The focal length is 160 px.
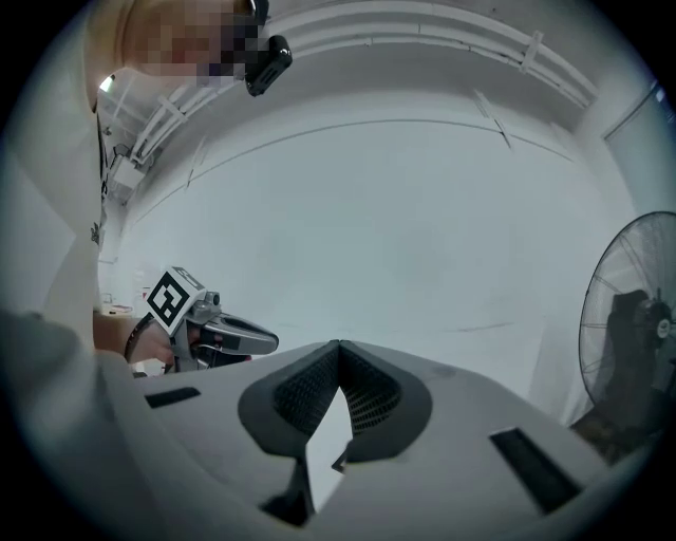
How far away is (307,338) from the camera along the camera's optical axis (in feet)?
2.09

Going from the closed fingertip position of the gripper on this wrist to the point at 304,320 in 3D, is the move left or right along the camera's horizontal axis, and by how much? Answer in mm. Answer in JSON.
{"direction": "left", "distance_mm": 142}

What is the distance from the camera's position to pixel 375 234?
623 millimetres

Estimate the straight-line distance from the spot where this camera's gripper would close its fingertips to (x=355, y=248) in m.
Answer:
0.55

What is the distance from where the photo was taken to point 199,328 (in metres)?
0.16

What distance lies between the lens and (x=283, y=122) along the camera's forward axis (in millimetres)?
811

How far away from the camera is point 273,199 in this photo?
29.16 inches

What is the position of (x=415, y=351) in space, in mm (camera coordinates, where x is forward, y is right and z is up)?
(543, 294, -329)

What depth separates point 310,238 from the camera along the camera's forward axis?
67.7 cm

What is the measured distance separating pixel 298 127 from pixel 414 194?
0.81 m

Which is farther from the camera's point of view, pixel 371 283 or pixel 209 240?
pixel 209 240

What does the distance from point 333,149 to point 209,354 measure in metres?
0.91

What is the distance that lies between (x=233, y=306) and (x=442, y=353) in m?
0.99

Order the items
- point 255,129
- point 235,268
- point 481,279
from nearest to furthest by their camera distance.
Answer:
point 481,279 < point 235,268 < point 255,129

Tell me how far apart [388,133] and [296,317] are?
1.00 m

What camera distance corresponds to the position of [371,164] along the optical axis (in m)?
0.66

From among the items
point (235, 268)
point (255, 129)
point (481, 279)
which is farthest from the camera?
point (255, 129)

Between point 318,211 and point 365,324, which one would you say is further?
point 318,211

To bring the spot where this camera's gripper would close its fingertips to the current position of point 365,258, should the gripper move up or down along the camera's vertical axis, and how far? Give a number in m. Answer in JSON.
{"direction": "up", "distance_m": 0.086}

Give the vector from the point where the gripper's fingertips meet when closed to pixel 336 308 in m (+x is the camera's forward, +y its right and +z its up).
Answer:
(0.520, -0.006, -0.113)

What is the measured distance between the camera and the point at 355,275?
2.045 feet

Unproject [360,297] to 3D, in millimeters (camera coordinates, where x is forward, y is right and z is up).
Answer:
(611, 82, -120)

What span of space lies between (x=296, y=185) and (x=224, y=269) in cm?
59.6

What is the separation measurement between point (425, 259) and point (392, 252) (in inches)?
5.16

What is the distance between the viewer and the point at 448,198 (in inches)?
22.44

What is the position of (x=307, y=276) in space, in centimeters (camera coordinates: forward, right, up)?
(66.3, -13.4, -4.0)

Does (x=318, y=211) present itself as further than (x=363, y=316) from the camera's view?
Yes
